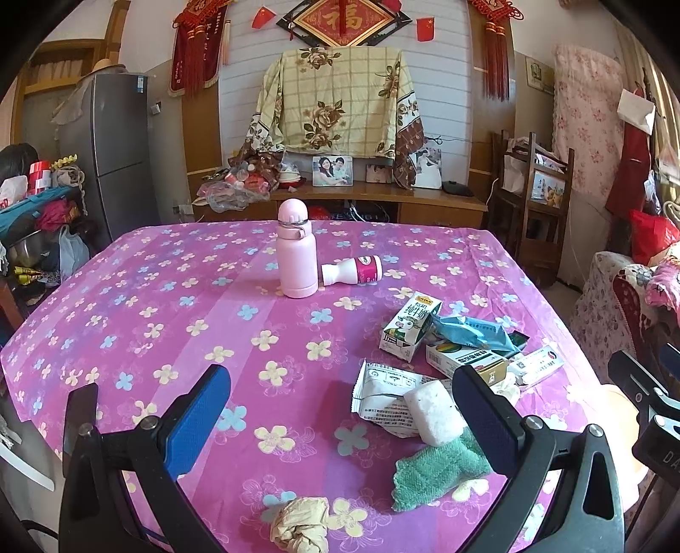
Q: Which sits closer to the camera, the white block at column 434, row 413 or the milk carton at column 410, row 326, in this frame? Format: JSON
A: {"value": "white block"}
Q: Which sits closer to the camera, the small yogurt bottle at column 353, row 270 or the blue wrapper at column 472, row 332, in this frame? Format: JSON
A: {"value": "blue wrapper"}
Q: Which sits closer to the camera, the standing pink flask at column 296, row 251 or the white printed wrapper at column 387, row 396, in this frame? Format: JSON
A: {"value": "white printed wrapper"}
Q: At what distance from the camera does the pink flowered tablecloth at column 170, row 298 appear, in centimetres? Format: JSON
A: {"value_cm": 46}
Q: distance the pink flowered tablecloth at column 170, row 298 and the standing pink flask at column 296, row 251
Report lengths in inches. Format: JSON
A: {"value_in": 12}
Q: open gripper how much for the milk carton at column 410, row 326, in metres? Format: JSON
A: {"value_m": 0.05}
